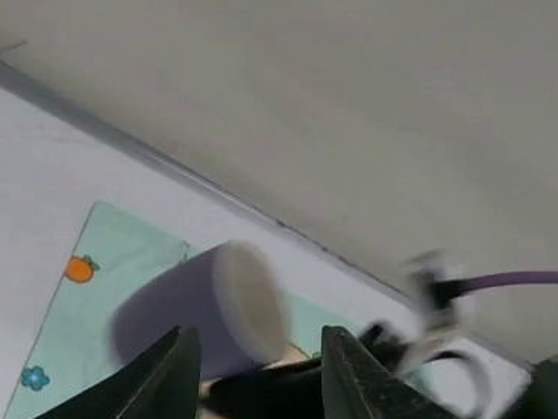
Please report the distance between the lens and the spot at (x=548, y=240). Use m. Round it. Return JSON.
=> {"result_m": 0.89}
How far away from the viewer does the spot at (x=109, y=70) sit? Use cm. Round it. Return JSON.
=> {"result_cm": 75}
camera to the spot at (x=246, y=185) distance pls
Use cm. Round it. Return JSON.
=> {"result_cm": 86}
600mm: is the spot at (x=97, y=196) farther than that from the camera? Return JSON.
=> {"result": true}
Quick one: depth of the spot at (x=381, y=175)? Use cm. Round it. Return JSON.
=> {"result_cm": 83}
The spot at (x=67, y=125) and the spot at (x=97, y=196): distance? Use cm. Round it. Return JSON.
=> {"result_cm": 11}
